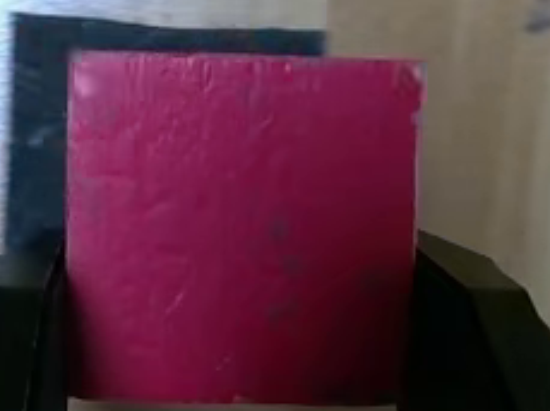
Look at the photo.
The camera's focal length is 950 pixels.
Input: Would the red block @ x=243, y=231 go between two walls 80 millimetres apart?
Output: Yep.
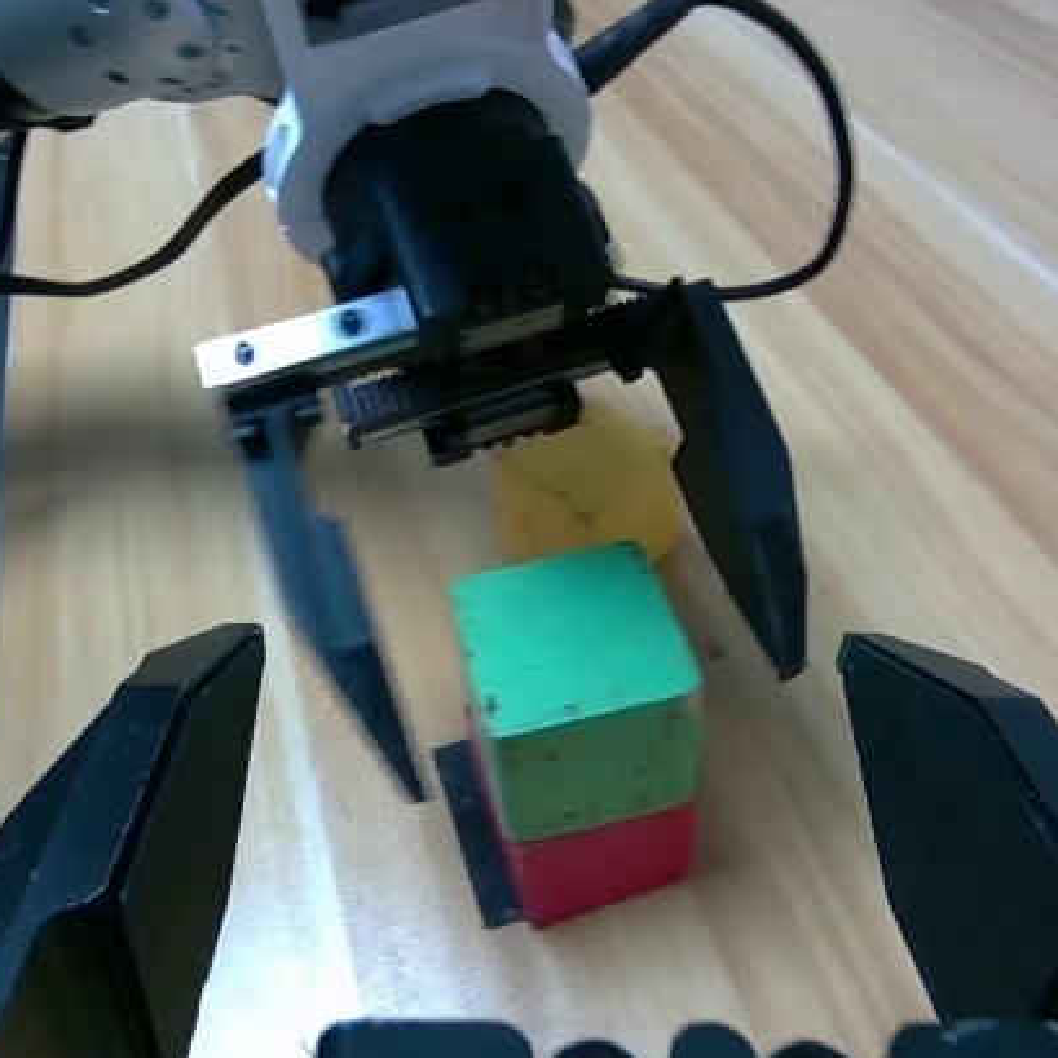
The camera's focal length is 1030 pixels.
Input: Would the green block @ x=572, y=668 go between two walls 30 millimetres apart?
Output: Nope.
